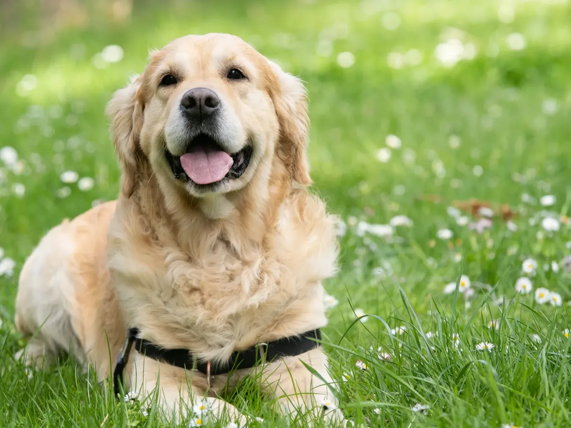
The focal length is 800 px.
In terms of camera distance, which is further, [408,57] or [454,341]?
[408,57]

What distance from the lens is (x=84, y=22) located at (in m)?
10.7

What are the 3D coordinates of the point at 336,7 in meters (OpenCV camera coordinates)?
(0.73, -2.95, 11.51)

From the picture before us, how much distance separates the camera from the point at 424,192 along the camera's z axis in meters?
4.75

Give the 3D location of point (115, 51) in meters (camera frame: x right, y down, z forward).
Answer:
(-1.76, -1.68, 8.25)

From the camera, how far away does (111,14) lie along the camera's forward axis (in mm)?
11226

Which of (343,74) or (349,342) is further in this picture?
(343,74)

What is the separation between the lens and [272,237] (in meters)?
2.79

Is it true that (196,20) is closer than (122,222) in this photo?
No

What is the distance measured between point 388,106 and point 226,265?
3.97 meters

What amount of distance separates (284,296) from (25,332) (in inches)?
51.9

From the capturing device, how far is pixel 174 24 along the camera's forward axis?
10390 mm

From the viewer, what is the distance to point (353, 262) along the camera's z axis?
12.7ft

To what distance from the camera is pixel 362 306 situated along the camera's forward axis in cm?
340

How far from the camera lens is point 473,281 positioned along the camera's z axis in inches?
139

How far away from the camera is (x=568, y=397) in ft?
7.26

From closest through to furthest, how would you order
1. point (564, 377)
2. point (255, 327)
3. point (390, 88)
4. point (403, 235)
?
point (564, 377), point (255, 327), point (403, 235), point (390, 88)

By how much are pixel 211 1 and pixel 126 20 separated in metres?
2.42

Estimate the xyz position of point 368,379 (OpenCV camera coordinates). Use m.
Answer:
(0.25, 0.49, 2.41)

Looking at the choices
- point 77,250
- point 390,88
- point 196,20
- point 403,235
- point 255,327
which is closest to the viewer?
point 255,327

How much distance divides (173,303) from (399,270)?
143cm

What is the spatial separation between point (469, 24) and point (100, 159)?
5101 mm

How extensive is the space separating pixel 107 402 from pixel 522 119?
177 inches
